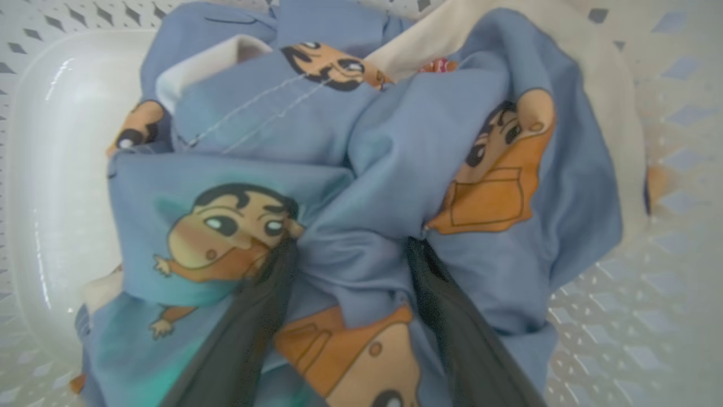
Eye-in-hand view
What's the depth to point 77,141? about 138 millimetres
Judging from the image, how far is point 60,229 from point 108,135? about 61 millimetres
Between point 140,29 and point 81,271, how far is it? about 135 millimetres
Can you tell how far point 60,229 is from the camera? about 144 millimetres
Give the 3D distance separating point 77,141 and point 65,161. about 13 millimetres
